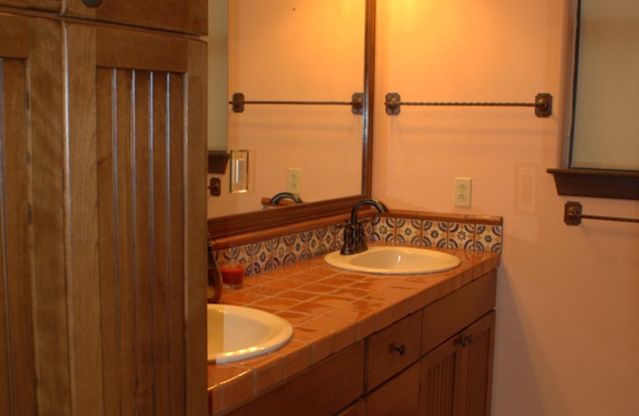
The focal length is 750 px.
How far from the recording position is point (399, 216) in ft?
8.86

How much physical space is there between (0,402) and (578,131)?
2050 mm

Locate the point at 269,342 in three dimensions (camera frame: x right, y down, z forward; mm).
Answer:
(-94, 254, 1412)

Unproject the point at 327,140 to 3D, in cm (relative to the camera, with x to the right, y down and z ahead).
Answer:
(3, -23, 254)

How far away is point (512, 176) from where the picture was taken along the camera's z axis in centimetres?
250

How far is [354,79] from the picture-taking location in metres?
2.62

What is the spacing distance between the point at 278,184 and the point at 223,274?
1.45 ft

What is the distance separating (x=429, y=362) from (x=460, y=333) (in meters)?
0.22

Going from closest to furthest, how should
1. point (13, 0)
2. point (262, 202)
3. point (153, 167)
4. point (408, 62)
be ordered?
point (13, 0)
point (153, 167)
point (262, 202)
point (408, 62)

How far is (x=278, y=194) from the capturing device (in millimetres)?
2287

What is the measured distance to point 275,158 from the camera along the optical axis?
2.27 m

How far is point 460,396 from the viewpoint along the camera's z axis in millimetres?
2340

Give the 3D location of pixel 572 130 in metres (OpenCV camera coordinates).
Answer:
(0.81, -0.25, 2.40)

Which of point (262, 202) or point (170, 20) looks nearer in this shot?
point (170, 20)

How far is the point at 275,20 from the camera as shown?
7.43ft

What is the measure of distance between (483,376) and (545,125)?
86 centimetres

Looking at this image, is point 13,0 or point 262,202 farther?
point 262,202

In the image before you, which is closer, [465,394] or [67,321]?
[67,321]

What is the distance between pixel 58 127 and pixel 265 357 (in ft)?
2.36

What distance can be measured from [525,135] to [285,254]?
2.92 feet

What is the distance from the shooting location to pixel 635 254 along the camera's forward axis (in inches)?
91.5

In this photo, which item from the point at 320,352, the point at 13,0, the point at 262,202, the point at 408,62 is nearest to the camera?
the point at 13,0

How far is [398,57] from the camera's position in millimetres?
2648
